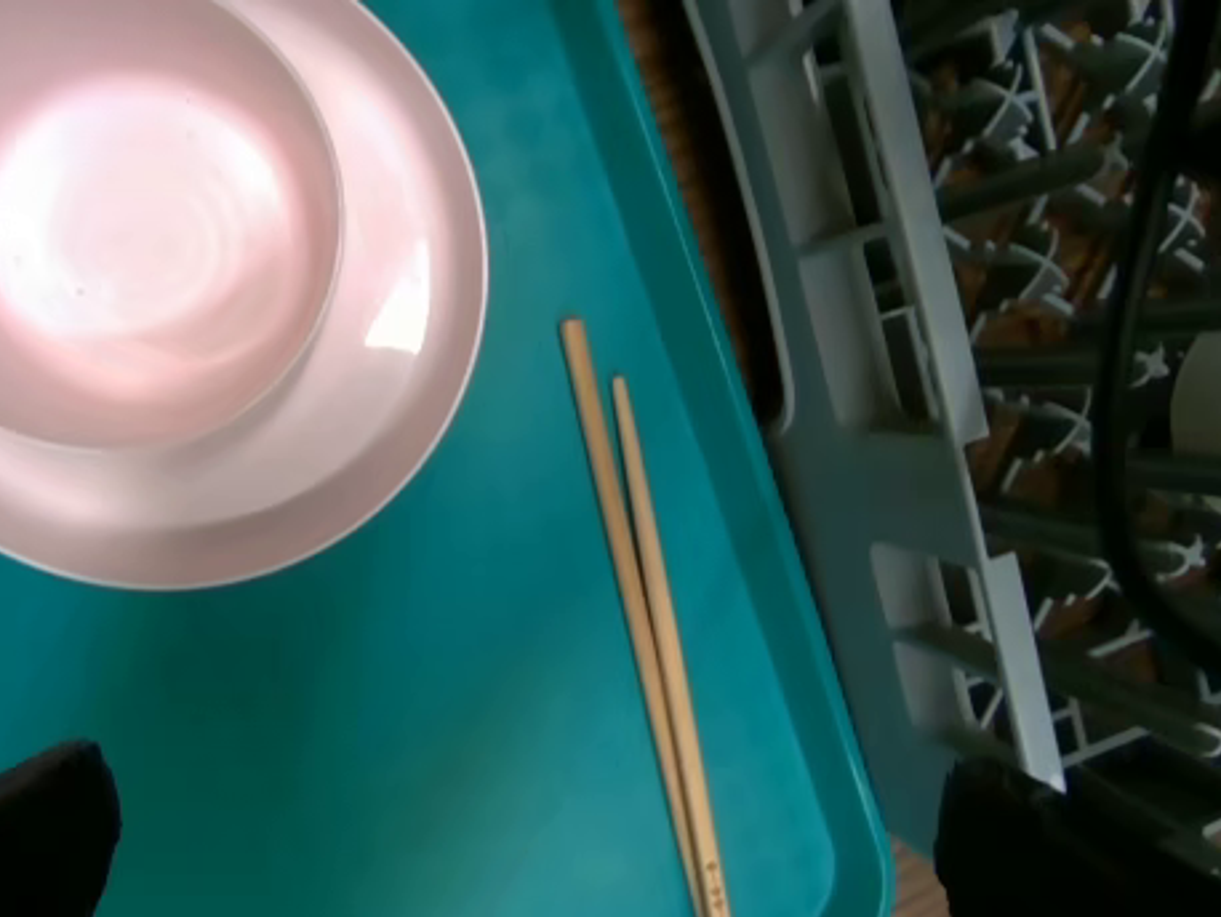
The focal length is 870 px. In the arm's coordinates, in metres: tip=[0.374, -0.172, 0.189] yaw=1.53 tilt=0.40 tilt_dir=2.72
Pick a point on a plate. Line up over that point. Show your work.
Plate: pixel (187, 518)
Where the gripper would land: (435, 535)
Gap right in the image ~ -0.075 m
Gap up in the image ~ 0.007 m
Image right, in the arm's axes = (cos(yaw), sin(yaw)) = (cos(1.53), sin(1.53)) = (0.041, 0.999)
Image up, in the arm's axes = (-sin(yaw), cos(yaw)) = (-0.999, 0.041)
Move = gap right * image right + gap up * image up = -0.075 * (0.041, 0.999) + 0.007 * (-0.999, 0.041) = (-0.010, -0.075) m
Goal = tip + move = (0.374, -0.172) + (-0.010, -0.075) = (0.364, -0.247) m
Length of the move = sqrt((-0.010)**2 + (-0.075)**2) = 0.076 m
Lined up before the move (within 0.02 m)? 0.076 >= 0.02, so no
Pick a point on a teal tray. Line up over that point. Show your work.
Teal tray: pixel (363, 718)
Where the gripper would land: (435, 535)
Gap right in the image ~ -0.024 m
Gap up in the image ~ -0.061 m
Image right, in the arm's axes = (cos(yaw), sin(yaw)) = (cos(1.53), sin(1.53)) = (0.041, 0.999)
Image up, in the arm's axes = (-sin(yaw), cos(yaw)) = (-0.999, 0.041)
Move = gap right * image right + gap up * image up = -0.024 * (0.041, 0.999) + (-0.061) * (-0.999, 0.041) = (0.060, -0.026) m
Goal = tip + move = (0.374, -0.172) + (0.060, -0.026) = (0.434, -0.198) m
Length of the move = sqrt(0.060**2 + (-0.026)**2) = 0.065 m
Lined up before the move (within 0.02 m)? 0.065 >= 0.02, so no
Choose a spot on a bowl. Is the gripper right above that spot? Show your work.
Bowl: pixel (91, 198)
Where the gripper would land: (435, 535)
Gap right in the image ~ -0.100 m
Gap up in the image ~ 0.101 m
Image right, in the arm's axes = (cos(yaw), sin(yaw)) = (cos(1.53), sin(1.53)) = (0.041, 0.999)
Image up, in the arm's axes = (-sin(yaw), cos(yaw)) = (-0.999, 0.041)
Move = gap right * image right + gap up * image up = -0.100 * (0.041, 0.999) + 0.101 * (-0.999, 0.041) = (-0.105, -0.096) m
Goal = tip + move = (0.374, -0.172) + (-0.105, -0.096) = (0.269, -0.268) m
Length of the move = sqrt((-0.105)**2 + (-0.096)**2) = 0.142 m
Lined up (within 0.02 m)? 0.142 >= 0.02, so no
